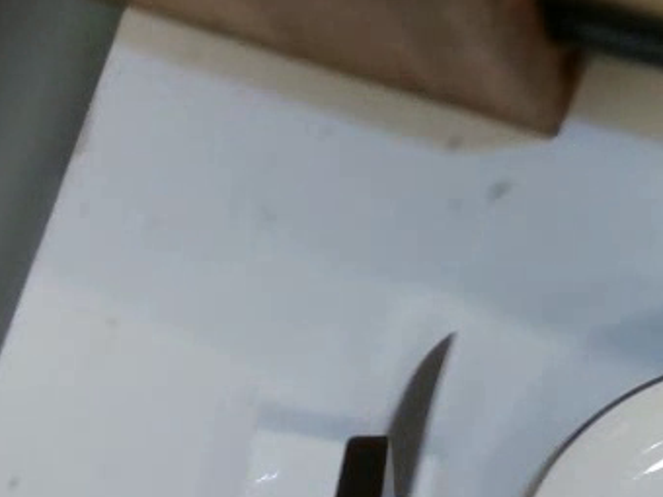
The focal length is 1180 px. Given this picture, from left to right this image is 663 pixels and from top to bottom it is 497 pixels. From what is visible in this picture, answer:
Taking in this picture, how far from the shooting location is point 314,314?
1.542 feet

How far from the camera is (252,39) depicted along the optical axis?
497mm

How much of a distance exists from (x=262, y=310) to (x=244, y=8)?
0.390 feet

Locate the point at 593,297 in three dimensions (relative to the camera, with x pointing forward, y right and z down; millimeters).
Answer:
(435, 98, 18)

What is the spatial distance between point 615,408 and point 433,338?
0.082m

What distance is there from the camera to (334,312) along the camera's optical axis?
0.467m

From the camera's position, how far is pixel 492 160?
1.510 feet

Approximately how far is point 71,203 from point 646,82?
246mm

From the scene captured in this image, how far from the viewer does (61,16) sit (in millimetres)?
587

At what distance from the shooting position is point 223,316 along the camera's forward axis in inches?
18.99

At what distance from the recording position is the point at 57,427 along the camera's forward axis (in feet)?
1.619

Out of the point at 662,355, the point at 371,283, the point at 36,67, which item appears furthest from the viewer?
the point at 36,67

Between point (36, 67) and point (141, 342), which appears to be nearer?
point (141, 342)

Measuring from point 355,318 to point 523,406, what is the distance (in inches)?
2.97

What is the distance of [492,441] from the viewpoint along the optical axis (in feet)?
1.427

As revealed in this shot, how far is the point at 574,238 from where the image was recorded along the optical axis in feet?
1.453

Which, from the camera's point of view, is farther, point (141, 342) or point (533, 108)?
point (141, 342)

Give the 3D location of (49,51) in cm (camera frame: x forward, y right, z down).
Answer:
(58.9, -13.5, -9.5)

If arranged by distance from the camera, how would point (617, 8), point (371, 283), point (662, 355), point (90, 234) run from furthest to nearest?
point (90, 234), point (371, 283), point (662, 355), point (617, 8)

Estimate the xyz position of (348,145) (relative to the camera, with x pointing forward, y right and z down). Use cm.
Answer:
(48.2, 0.7, -4.2)

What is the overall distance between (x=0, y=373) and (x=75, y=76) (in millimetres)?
153

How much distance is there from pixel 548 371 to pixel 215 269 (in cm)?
14.4

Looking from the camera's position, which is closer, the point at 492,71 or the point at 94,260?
the point at 492,71
